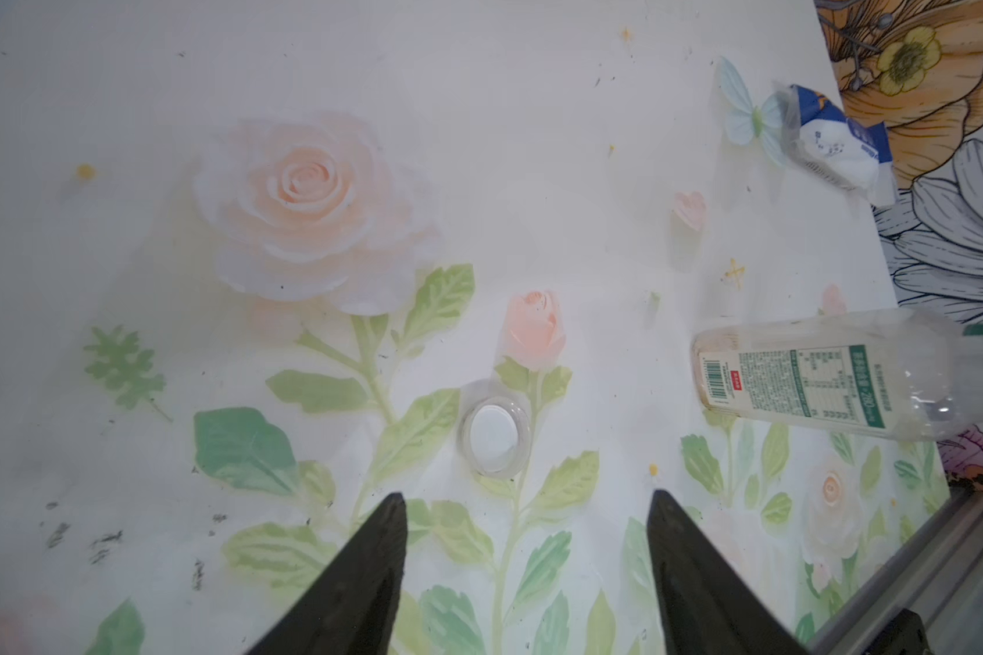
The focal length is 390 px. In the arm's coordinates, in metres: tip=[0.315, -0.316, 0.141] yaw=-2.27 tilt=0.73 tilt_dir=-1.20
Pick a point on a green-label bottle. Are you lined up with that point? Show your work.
Green-label bottle: pixel (831, 389)
Going straight down, the gripper lands at: (437, 428)
Error right in the image ≈ 0.198 m
Error up in the image ≈ 0.019 m
Image right, in the arm's axes = (cos(yaw), sin(yaw)) = (cos(-2.27), sin(-2.27)) = (-0.644, -0.765)
Image up, in the arm's axes = (-sin(yaw), cos(yaw)) = (0.765, -0.644)
Move = error right × image right + error up × image up = 0.198 × (-0.644, -0.765) + 0.019 × (0.765, -0.644) = (-0.113, -0.164) m
Target = tip + move = (0.315, -0.316) + (-0.113, -0.164) = (0.202, -0.480) m
Distance to move = √((-0.113)² + (-0.164)²) = 0.199 m
Lined up (within 0.02 m)? 0.199 ≥ 0.02, so no
